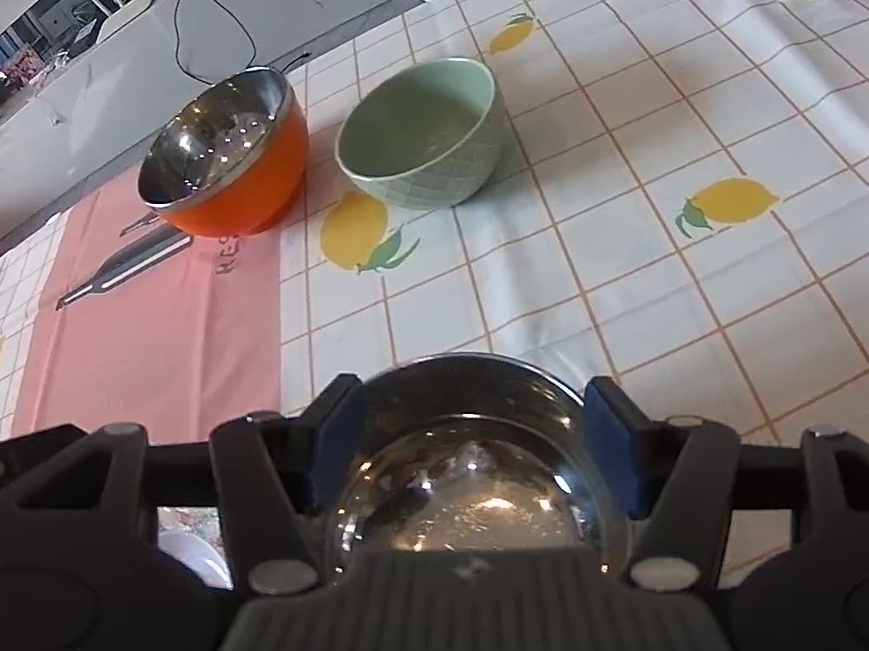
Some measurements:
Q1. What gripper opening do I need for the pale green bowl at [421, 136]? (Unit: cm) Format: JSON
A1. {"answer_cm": 9.4}

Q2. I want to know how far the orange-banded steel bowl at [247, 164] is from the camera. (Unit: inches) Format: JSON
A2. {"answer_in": 14.2}

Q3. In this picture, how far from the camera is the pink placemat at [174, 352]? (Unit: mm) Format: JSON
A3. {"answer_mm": 381}

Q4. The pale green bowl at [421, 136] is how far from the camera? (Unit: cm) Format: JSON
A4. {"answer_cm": 38.5}

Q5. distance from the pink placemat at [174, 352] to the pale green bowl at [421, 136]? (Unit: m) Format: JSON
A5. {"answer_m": 0.208}

